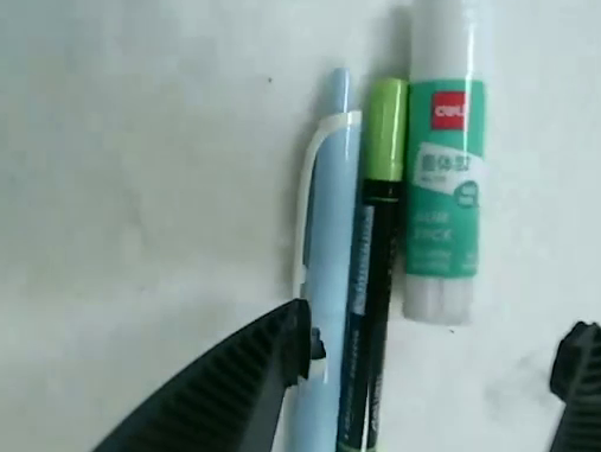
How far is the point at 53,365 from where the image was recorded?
0.618ft

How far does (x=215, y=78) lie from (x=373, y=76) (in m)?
0.056

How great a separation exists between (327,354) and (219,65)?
106mm

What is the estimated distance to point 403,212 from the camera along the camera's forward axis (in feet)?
0.601

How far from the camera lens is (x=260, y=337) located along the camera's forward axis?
0.121 m

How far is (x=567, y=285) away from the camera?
20.7cm

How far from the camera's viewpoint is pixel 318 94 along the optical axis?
193 mm

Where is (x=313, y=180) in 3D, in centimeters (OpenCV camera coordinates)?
(0.4, -1.5, 18.2)

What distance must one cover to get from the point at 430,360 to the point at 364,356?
0.118ft

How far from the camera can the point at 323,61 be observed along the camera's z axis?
0.193 metres

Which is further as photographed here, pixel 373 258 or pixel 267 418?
pixel 373 258

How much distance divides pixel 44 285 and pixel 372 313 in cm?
11.1

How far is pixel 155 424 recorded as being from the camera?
0.094 metres

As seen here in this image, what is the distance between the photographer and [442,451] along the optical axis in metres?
0.203

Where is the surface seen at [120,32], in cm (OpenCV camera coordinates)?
(-6.0, -6.4, 18.6)

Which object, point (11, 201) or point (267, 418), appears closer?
point (267, 418)

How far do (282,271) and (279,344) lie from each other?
0.078 m

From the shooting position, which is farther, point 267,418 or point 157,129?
point 157,129

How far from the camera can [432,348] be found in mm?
199

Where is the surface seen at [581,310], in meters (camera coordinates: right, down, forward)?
(0.114, 0.034, 0.208)
